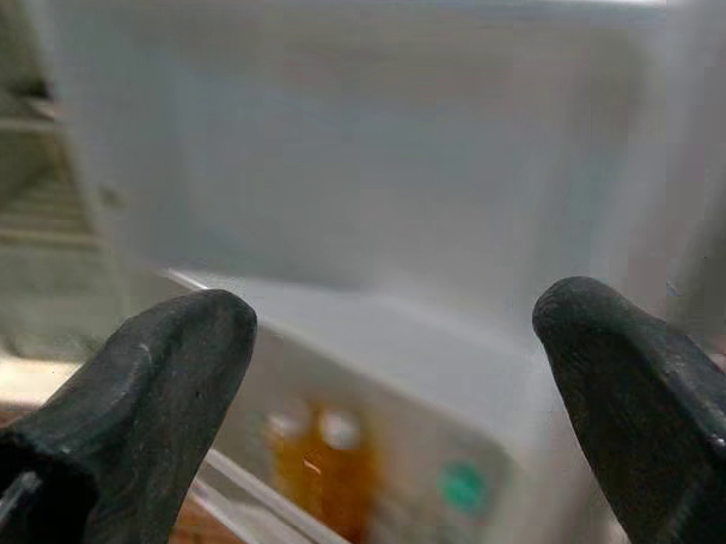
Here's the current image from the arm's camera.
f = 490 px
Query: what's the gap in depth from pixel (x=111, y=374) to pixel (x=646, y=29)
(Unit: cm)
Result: 9.4 cm
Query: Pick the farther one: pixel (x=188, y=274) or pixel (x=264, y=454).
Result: Pixel (x=264, y=454)
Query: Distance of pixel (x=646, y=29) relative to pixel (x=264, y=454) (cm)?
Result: 46.4 cm
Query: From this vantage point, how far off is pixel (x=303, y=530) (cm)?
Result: 45.4 cm
